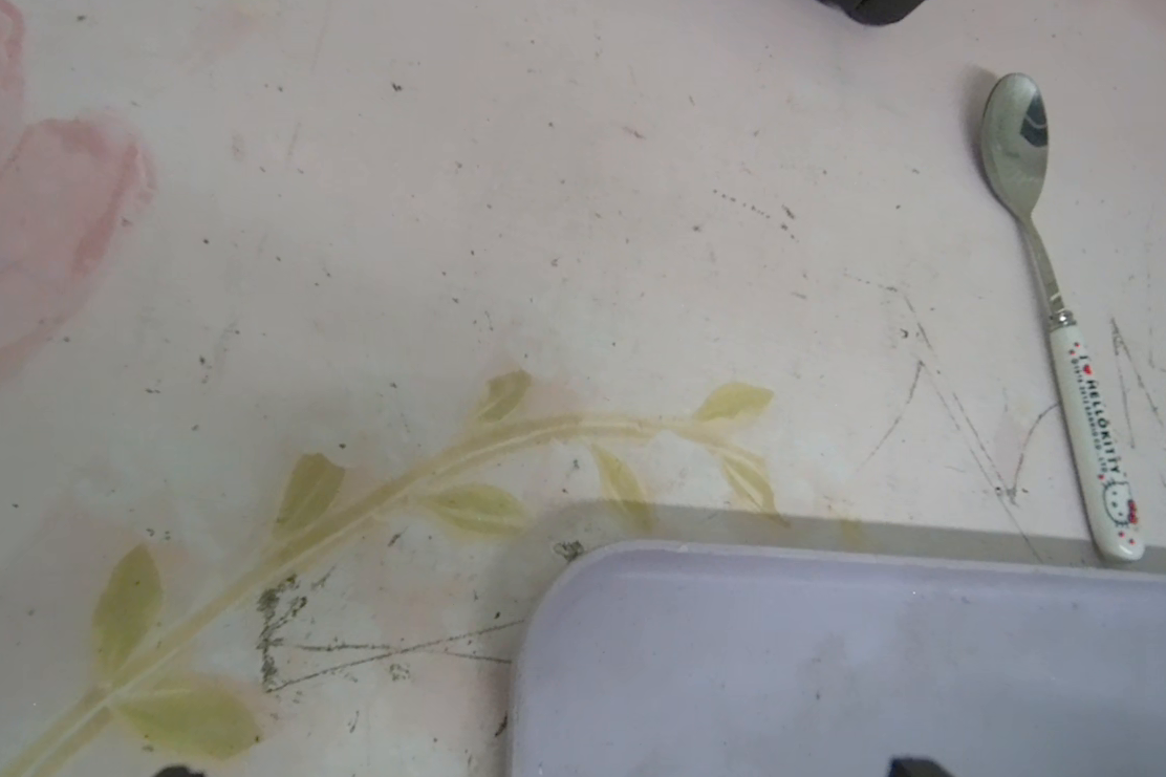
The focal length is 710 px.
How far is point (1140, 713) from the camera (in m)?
0.247
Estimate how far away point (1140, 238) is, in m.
0.306
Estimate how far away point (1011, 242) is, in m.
0.280
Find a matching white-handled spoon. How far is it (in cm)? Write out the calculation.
Location: (1077, 357)
Endpoints: (999, 80), (1111, 561)
Span in pixels = sqrt((1111 - 999)**2 + (561 - 80)**2) = 494 px
True span ~ 17.6 cm
Distance from the camera = focal length * true span / span in pixels = 710 * 17.6 / 494 = 25.3 cm
